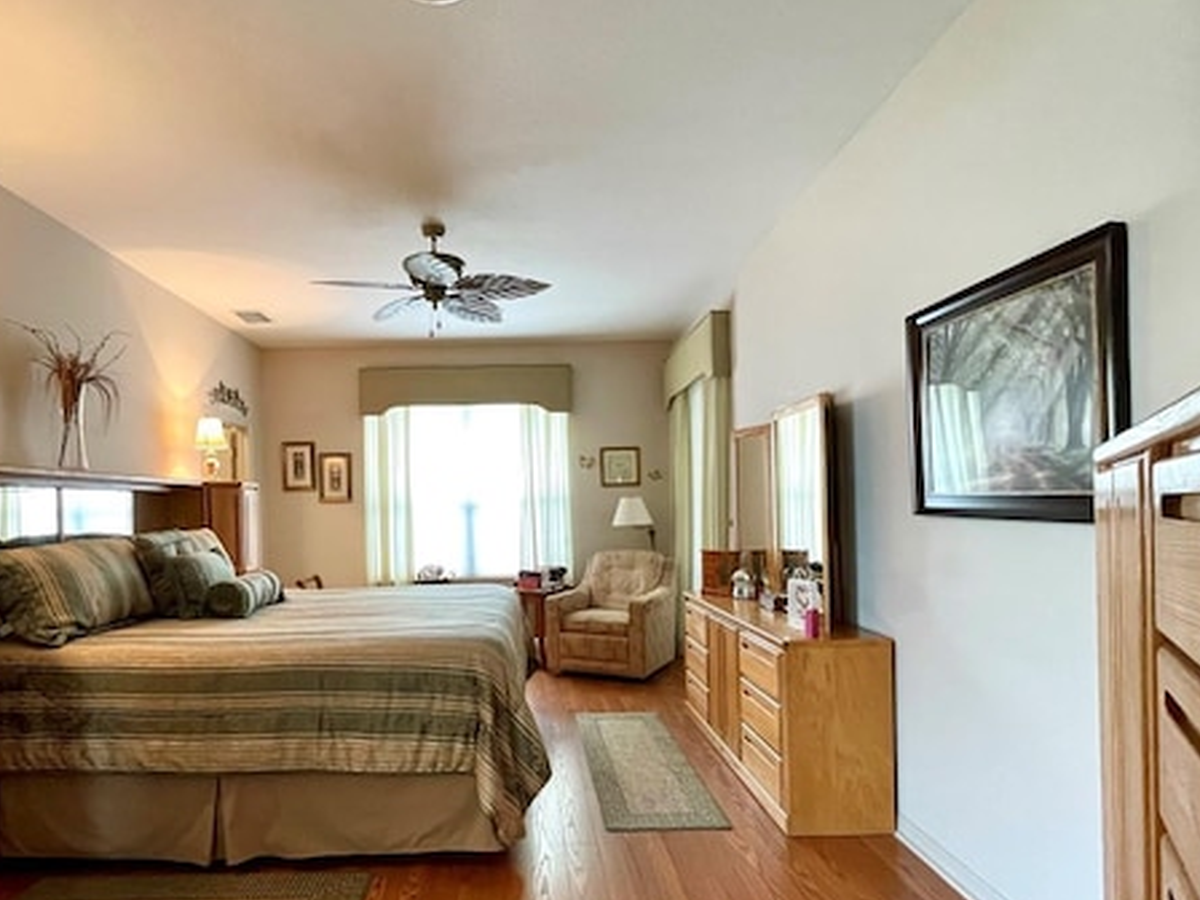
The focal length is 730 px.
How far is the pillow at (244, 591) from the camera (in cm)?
333.4
